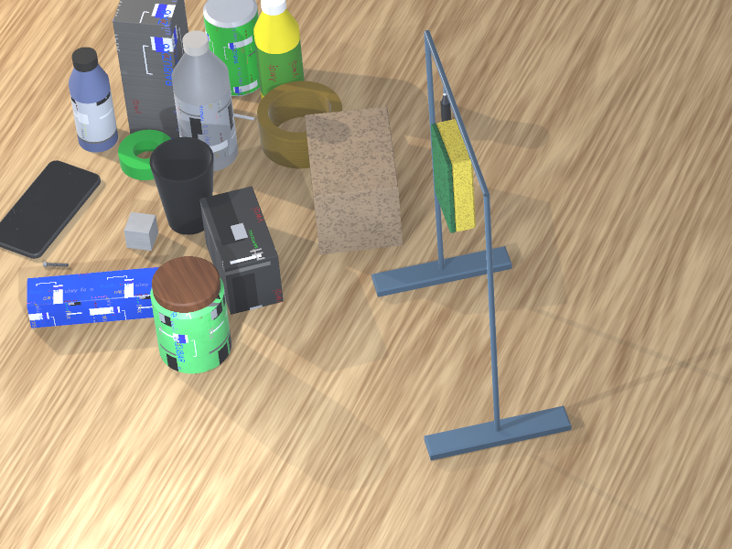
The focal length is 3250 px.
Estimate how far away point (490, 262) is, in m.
3.388
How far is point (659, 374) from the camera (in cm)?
364.5
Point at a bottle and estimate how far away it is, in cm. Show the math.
Position in the image: (91, 102)
Edge pixels: (71, 102), (111, 96)
Size in pixels = √((111 − 71)² + (102 − 96)²) = 40 px
Actual size ≈ 4.8 cm
Depth = focal length × actual size / size in pixels = 3250 × 4.8 / 40 = 390.0 cm
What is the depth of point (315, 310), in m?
3.743
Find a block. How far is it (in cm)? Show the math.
Position in the image: (141, 231)
Edge pixels: (139, 249), (143, 213)
Size in pixels = √((143 − 139)² + (249 − 213)²) = 36 px
Actual size ≈ 4.2 cm
Depth = focal length × actual size / size in pixels = 3250 × 4.2 / 36 = 379.2 cm
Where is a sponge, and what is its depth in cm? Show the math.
Position in the image: (453, 176)
Edge pixels: (449, 120), (457, 231)
Size in pixels = √((457 − 449)² + (231 − 120)²) = 111 px
Actual size ≈ 11.9 cm
Depth = focal length × actual size / size in pixels = 3250 × 11.9 / 111 = 348.4 cm
